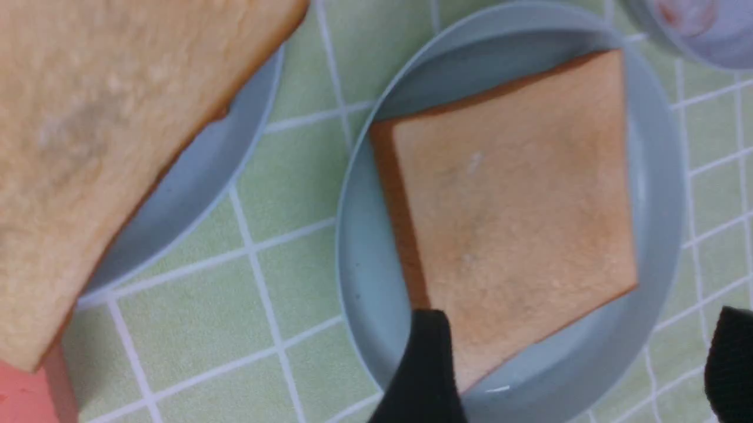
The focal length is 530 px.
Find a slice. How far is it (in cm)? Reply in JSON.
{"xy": [503, 163], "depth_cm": 21.8}
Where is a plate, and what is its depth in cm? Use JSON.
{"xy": [186, 195], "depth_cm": 17.4}
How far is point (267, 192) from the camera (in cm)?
19.8
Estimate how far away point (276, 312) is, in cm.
20.6
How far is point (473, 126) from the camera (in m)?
0.21
